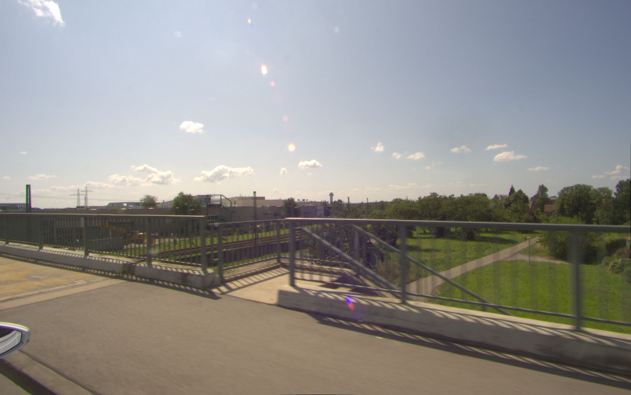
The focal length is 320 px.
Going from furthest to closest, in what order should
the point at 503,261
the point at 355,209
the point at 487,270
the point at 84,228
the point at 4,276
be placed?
the point at 503,261
the point at 487,270
the point at 355,209
the point at 84,228
the point at 4,276

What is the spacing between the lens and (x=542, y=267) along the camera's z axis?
45.8 m

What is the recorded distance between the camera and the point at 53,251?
8.08 meters

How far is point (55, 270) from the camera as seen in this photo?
22.2 ft

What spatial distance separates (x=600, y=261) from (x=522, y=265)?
1562 centimetres

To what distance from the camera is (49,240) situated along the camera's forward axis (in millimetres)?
8474

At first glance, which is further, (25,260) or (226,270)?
(226,270)

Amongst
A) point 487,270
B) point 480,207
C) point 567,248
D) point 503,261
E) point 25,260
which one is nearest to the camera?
point 25,260

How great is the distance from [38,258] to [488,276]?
43.5 metres

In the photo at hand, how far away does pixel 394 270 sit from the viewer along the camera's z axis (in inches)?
1559

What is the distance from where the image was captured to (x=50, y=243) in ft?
27.9

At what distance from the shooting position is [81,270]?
679cm

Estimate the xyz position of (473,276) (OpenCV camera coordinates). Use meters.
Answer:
(19.52, 8.64, 40.01)

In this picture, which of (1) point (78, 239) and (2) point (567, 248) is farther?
(2) point (567, 248)

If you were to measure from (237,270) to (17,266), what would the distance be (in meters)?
40.0

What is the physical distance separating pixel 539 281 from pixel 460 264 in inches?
495

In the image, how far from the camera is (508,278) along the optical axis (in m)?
39.0

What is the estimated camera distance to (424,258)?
50358mm

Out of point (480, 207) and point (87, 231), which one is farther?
point (480, 207)

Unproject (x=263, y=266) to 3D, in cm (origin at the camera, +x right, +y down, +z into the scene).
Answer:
(-796, 916, 4905)

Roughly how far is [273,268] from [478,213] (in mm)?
53422

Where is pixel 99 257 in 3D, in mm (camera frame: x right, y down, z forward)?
(-4699, 1120, 7010)

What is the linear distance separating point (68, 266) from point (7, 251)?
421 cm
